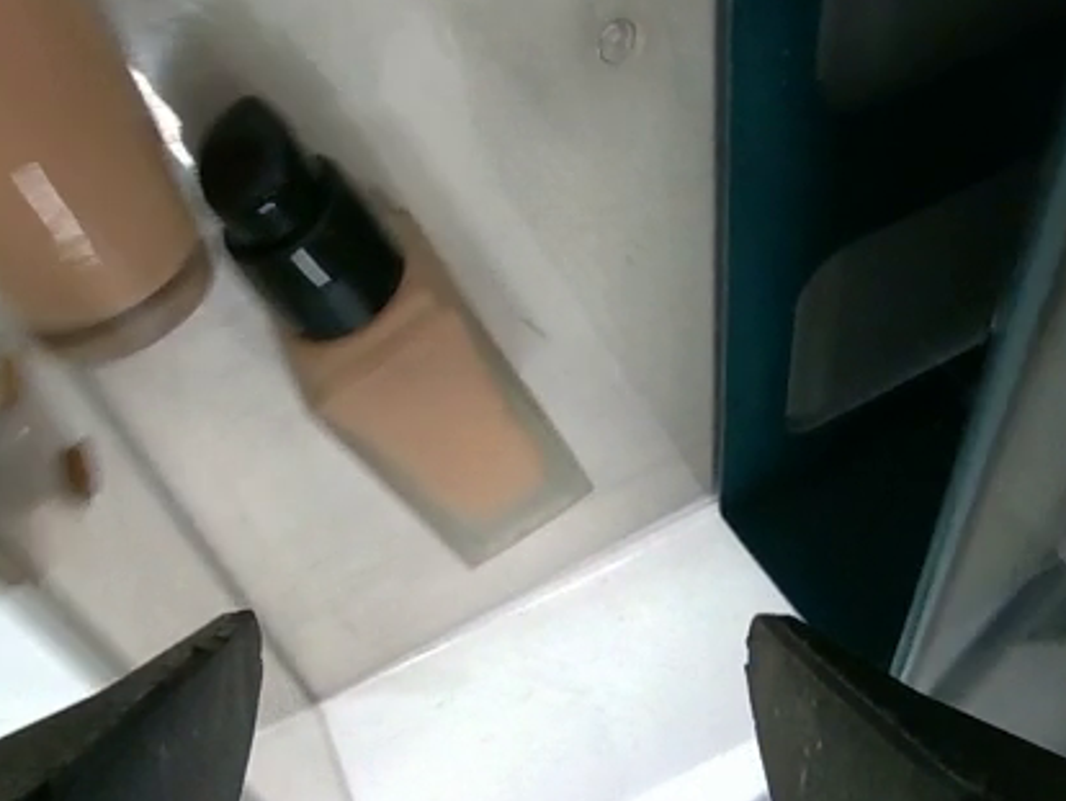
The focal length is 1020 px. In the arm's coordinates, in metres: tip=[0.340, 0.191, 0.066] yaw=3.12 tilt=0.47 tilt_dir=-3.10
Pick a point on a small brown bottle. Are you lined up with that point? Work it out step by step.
Small brown bottle: at (395, 367)
Where the gripper would land: (386, 448)
Offset right in the image: about 0.003 m
Offset up in the image: about 0.017 m
Image right, in the arm's axes = (cos(yaw), sin(yaw)) = (cos(3.12), sin(3.12)) = (-1.000, 0.022)
Image up, in the arm's axes = (-sin(yaw), cos(yaw)) = (-0.022, -1.000)
Move = offset right * image right + offset up * image up = 0.003 * (-1.000, 0.022) + 0.017 * (-0.022, -1.000) = (-0.003, -0.017) m
New position = tip + move = (0.340, 0.191) + (-0.003, -0.017) = (0.337, 0.174) m
Length of the move = sqrt((-0.003)^2 + (-0.017)^2) = 0.017 m
Lined up (within 0.02 m)? 0.017 < 0.02, so yes
